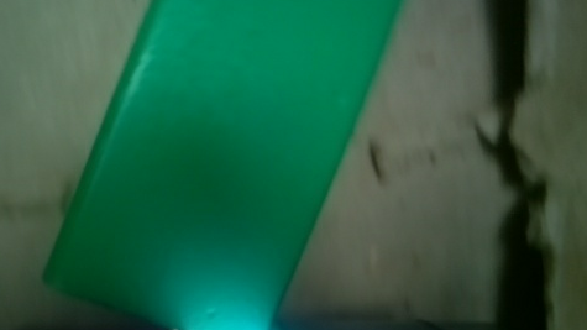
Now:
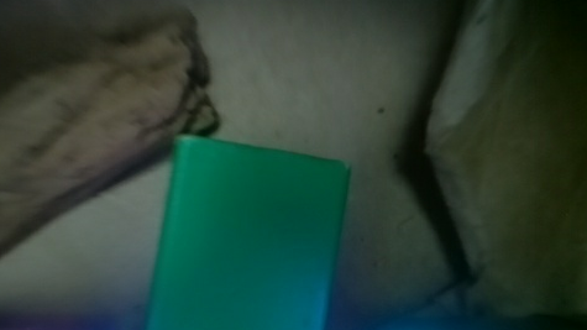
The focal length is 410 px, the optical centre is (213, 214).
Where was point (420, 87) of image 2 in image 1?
out of view
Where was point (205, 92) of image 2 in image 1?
out of view
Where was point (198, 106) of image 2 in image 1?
out of view
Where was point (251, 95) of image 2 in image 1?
out of view
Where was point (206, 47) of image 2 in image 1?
out of view
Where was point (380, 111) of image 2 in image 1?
out of view
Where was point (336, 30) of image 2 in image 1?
out of view
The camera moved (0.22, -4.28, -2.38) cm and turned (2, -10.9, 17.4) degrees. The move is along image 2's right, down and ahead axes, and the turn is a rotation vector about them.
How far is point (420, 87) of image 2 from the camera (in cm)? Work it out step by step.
In image 1: out of view, so can't triangulate
Estimated depth ≈ 7.8 cm
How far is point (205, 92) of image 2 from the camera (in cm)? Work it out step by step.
In image 1: out of view, so can't triangulate
Estimated depth ≈ 7.6 cm
